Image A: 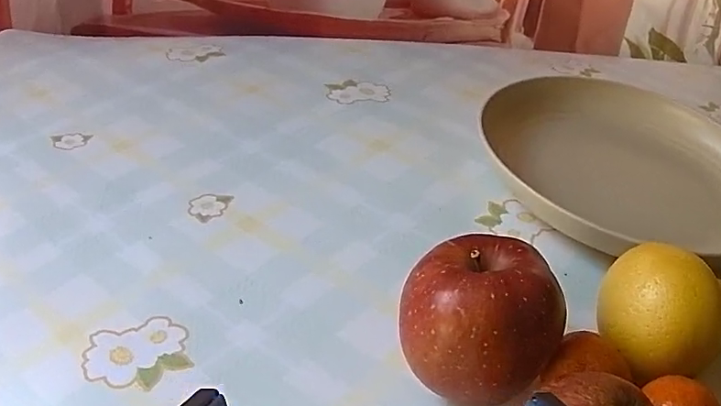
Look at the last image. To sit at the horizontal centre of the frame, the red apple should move left.
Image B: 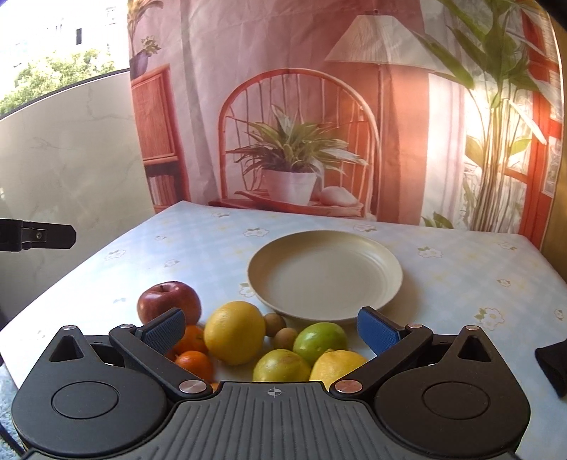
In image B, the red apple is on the left.
